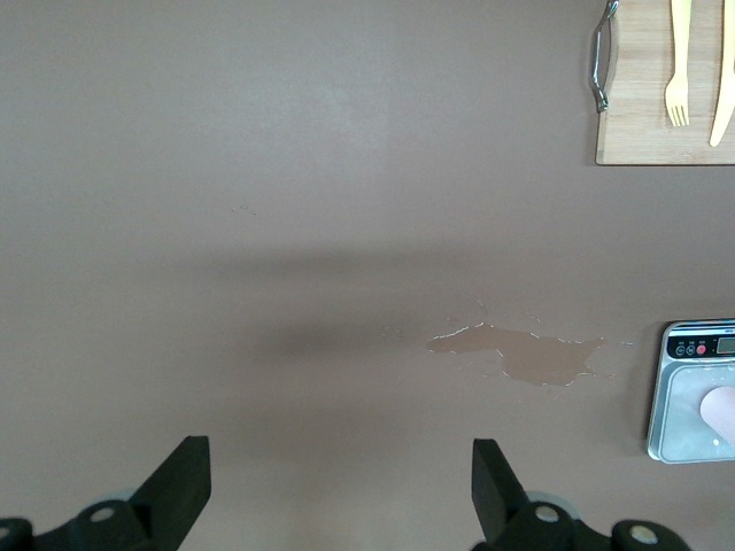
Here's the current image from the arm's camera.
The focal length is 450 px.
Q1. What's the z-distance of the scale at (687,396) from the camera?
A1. 0.578 m

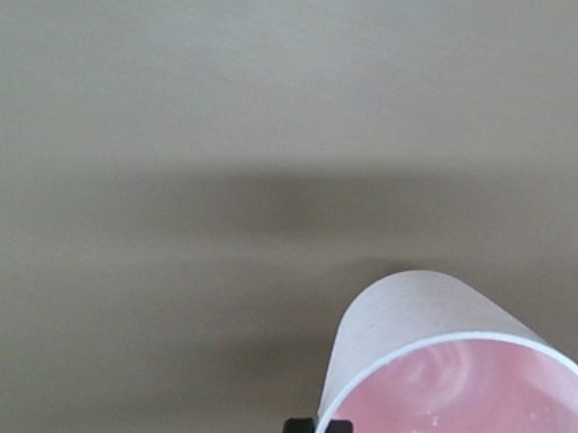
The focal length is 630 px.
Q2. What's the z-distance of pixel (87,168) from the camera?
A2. 0.271 m

